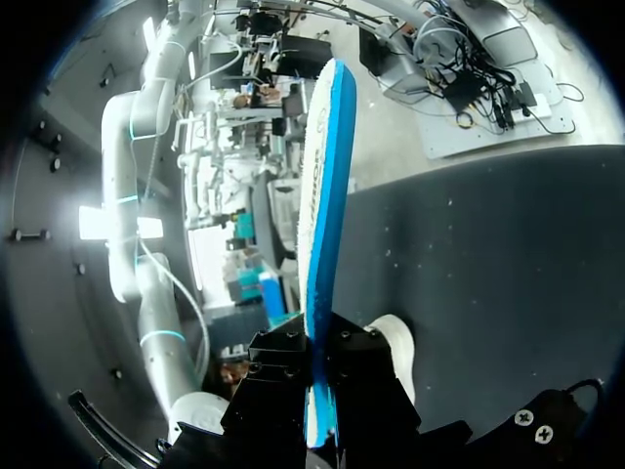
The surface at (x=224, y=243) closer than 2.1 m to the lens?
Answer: No
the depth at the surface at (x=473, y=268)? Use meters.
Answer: Approximately 0.2 m
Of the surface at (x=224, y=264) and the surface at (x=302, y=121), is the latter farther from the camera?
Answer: No
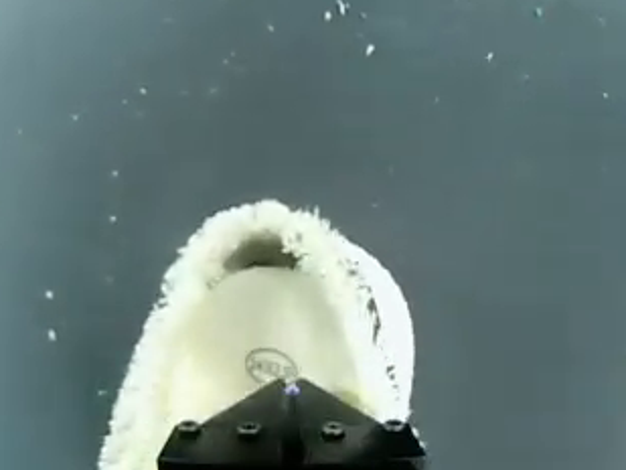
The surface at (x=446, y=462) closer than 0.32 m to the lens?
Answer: Yes
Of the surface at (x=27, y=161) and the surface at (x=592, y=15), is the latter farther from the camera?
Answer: No
